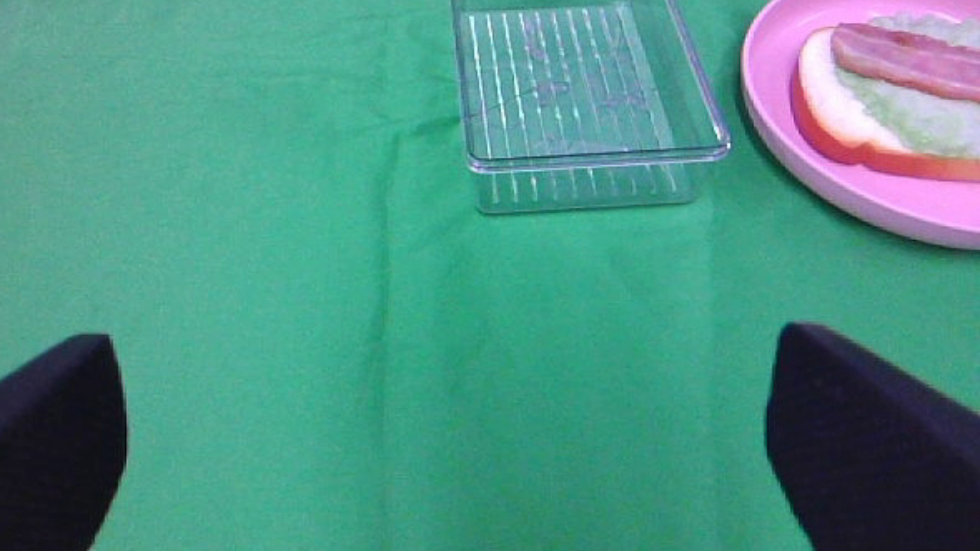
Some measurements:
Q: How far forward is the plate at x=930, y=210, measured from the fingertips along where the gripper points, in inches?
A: About 12 in, forward only.
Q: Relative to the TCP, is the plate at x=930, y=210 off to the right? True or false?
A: True
